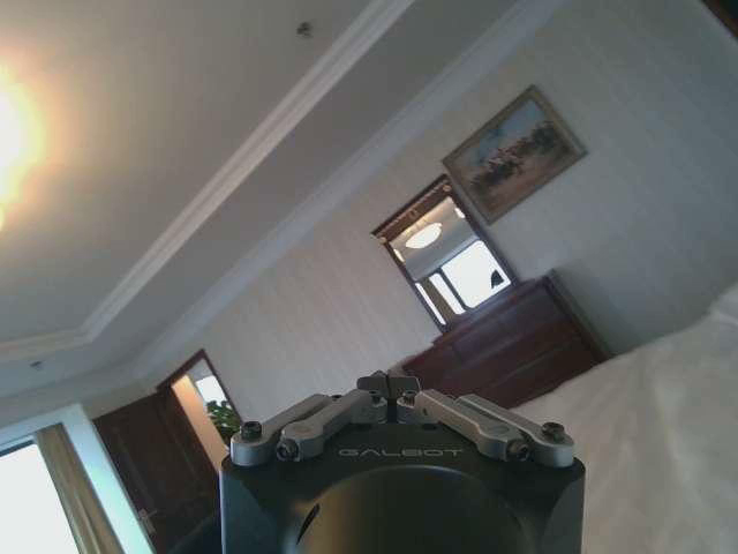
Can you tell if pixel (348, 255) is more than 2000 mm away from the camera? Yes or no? Yes
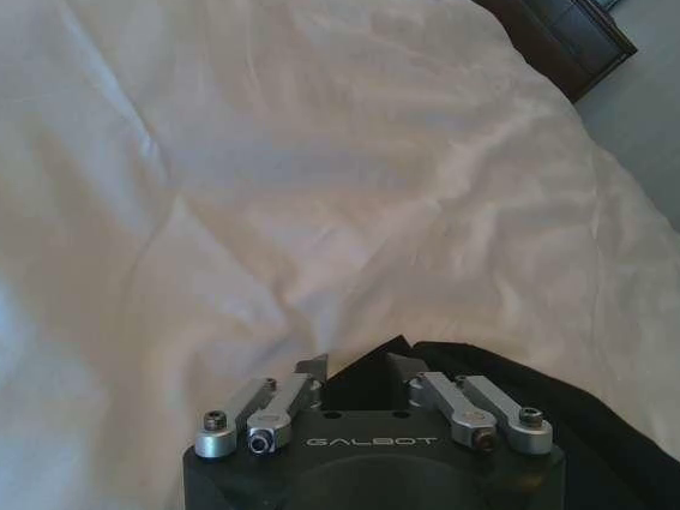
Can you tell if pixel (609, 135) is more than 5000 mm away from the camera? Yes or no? No
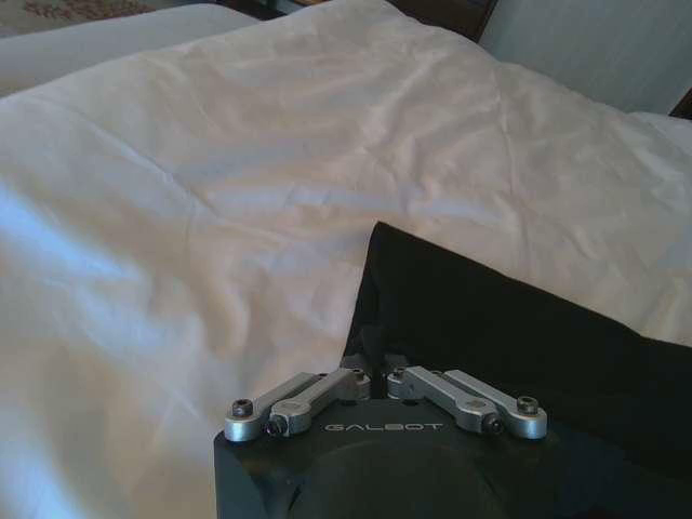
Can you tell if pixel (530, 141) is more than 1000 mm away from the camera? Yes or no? No
